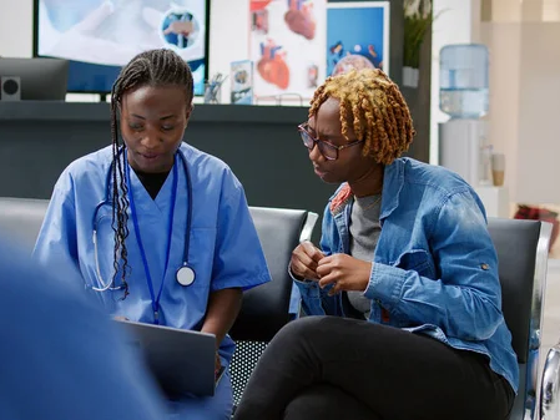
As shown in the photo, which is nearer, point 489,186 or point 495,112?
point 489,186

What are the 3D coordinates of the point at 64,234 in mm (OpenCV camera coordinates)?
(-449, 52, 2191)

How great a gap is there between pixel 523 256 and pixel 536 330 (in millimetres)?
171

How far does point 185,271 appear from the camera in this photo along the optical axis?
7.02 ft

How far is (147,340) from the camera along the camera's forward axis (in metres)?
1.85

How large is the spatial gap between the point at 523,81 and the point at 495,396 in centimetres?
766

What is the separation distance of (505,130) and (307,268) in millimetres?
7686

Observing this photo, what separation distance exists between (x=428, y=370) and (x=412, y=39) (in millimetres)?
3509

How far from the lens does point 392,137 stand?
2236 mm

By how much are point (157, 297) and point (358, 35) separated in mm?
3097

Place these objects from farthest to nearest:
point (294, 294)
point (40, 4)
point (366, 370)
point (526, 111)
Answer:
point (526, 111) > point (40, 4) > point (294, 294) > point (366, 370)

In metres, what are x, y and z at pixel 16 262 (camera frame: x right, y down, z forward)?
(-0.09, 0.02, 0.34)

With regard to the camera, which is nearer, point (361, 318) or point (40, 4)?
point (361, 318)

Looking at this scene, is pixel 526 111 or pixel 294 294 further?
pixel 526 111

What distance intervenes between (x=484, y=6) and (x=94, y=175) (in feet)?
25.6

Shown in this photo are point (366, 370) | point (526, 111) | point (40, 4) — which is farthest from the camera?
point (526, 111)

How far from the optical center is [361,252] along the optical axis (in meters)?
2.24

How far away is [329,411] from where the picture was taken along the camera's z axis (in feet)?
6.67

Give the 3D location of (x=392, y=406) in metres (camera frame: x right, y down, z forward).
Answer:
(0.22, 0.38, 2.06)

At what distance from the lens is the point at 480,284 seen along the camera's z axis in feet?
6.87

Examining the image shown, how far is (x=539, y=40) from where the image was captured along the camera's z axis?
936 cm

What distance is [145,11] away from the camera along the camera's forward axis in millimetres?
6930

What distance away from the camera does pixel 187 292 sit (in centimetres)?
215
